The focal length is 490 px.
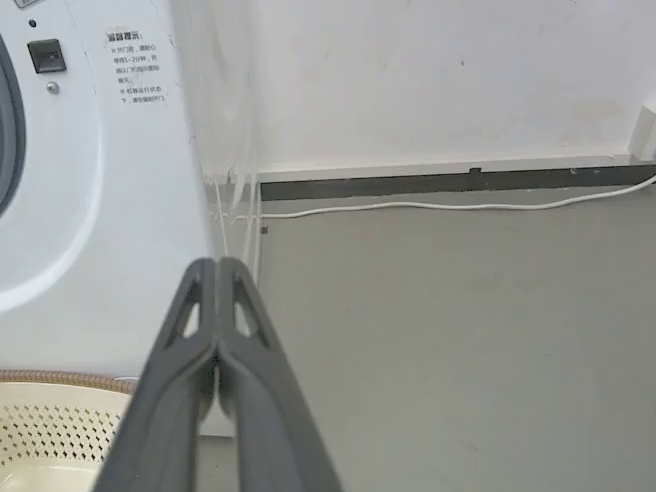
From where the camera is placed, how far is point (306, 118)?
883 mm

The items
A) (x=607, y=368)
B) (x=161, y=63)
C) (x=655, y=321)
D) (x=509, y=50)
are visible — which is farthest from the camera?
(x=509, y=50)

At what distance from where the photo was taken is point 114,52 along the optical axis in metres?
0.286

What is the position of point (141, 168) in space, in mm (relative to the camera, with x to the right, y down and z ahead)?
(-134, -57, 338)

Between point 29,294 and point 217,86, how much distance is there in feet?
0.862

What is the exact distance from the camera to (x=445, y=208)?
96.4cm

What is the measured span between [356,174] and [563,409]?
489 millimetres

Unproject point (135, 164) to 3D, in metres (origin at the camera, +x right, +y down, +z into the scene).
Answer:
(-0.138, -0.060, 0.335)

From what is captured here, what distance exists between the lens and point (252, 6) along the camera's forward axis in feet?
2.499

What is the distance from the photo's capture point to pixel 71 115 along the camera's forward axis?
1.076 ft

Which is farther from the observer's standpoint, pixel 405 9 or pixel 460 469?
pixel 405 9

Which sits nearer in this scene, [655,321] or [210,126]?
[210,126]

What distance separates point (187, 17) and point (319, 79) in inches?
21.92

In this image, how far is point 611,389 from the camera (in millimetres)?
694

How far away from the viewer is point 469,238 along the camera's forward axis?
90.7 centimetres

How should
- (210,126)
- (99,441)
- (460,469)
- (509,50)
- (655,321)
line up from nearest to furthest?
(210,126)
(99,441)
(460,469)
(655,321)
(509,50)

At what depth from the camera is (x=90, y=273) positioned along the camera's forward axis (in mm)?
397

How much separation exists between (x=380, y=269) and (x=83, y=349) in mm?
511

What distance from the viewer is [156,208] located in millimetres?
360

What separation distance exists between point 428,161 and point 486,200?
0.127 m

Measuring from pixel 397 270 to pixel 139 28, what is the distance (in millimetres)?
631

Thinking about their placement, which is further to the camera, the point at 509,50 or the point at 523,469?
the point at 509,50

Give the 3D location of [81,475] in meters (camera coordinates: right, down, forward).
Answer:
(-0.289, 0.276, 0.535)
